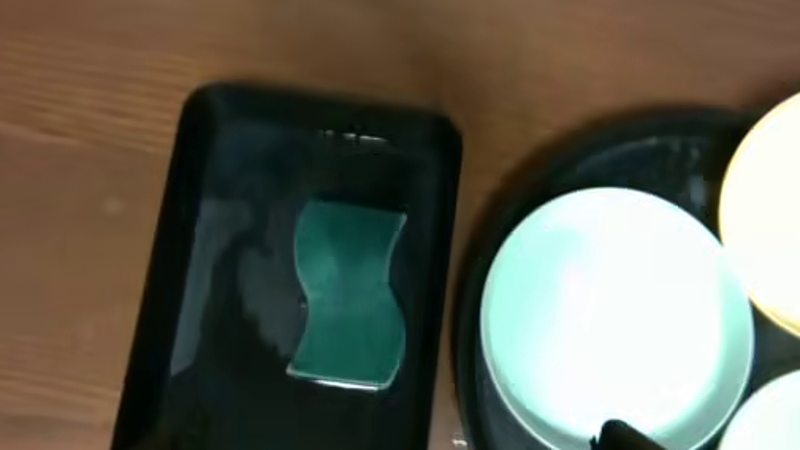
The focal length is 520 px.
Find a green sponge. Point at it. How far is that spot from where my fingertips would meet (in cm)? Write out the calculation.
Where the fingertips would meet: at (398, 447), depth ≈ 9.5 cm
Green sponge: at (349, 292), depth ≈ 33.5 cm
Forward = object depth − fingertip depth = 33.5 − 9.5 = 24.0 cm
Right of the fingertips ≈ -3.4 cm
Down from the fingertips ≈ -1.6 cm
Distance = √(forward² + right² + down²) = √(24.0² + (-3.4)² + (-1.6)²) = 24.3 cm
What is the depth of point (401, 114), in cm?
36.3
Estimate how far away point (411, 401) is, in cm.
35.0
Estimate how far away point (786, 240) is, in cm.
37.1
